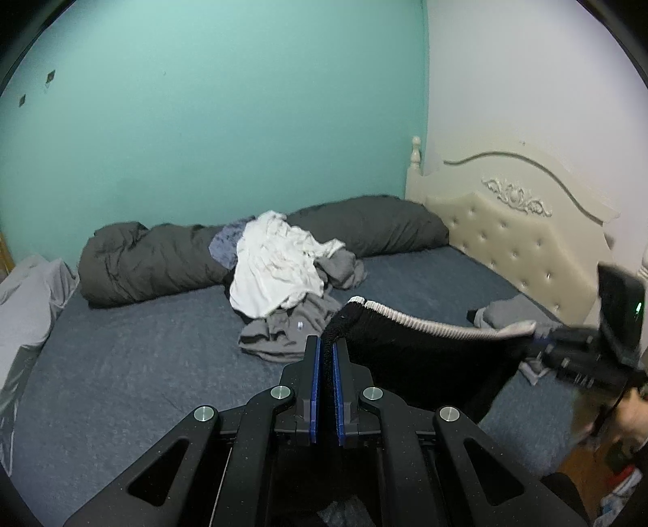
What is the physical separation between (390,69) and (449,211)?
2.976 ft

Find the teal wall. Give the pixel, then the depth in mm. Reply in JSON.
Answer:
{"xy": [222, 121], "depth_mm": 926}

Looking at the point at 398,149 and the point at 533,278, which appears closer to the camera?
the point at 533,278

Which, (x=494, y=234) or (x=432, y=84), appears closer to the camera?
(x=494, y=234)

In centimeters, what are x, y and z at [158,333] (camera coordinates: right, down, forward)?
(-52.5, 17.8, 64.7)

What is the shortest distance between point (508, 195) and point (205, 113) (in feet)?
4.622

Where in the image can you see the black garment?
(409,356)

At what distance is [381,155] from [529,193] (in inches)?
33.86

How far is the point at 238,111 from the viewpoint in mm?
930

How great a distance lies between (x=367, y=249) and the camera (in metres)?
1.089

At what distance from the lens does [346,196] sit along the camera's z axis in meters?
1.363

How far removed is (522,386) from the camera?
495 mm

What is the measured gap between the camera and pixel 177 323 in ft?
2.287

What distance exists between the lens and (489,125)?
817mm

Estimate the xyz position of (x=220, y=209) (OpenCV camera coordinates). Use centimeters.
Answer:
(-51.9, -33.3, 112.3)

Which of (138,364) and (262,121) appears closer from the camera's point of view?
(138,364)

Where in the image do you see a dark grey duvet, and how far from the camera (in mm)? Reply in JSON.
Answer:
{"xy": [162, 259], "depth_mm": 766}

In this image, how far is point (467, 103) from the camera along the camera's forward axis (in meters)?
0.900

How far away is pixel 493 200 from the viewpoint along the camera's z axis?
91.2 centimetres

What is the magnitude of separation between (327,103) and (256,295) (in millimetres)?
1019
